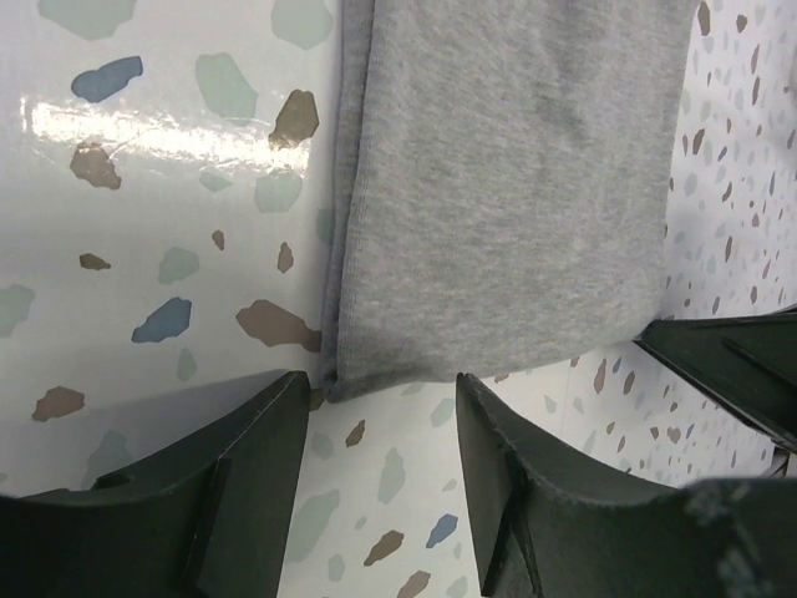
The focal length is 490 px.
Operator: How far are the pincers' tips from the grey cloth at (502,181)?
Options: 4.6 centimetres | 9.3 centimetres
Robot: 9.3 centimetres
